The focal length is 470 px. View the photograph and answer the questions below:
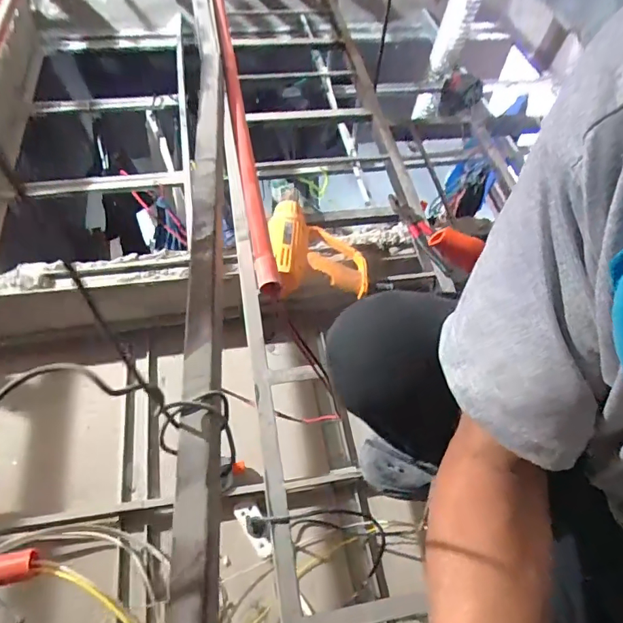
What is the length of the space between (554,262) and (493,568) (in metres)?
0.182

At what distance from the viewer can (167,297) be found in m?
1.090

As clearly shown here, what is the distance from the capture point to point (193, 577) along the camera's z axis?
0.294m

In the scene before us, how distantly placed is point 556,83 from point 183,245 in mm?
2005

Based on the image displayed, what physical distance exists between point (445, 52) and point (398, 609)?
216.8 cm

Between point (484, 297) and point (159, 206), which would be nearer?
point (484, 297)

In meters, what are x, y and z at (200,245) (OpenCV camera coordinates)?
(-0.109, -0.065, 0.460)

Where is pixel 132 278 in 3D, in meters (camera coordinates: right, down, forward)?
(-0.386, -0.071, 1.010)

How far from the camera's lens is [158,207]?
5.146 ft

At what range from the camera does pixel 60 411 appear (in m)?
1.089

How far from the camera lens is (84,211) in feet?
7.413

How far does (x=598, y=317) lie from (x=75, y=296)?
102.3 cm

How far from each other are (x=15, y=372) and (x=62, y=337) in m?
0.129

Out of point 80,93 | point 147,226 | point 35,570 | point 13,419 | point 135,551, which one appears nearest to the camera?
point 35,570

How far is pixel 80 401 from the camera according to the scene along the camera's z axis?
1.107 metres

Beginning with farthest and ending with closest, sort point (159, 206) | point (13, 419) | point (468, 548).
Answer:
point (159, 206) → point (13, 419) → point (468, 548)

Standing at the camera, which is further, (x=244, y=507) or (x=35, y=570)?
(x=244, y=507)

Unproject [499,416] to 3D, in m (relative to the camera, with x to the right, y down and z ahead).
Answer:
(0.115, 0.064, 0.286)

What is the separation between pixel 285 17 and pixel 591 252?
215.7cm

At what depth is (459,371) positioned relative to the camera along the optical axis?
316mm

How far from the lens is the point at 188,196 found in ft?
4.899

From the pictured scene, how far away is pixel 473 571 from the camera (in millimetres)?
277

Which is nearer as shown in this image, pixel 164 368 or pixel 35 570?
pixel 35 570
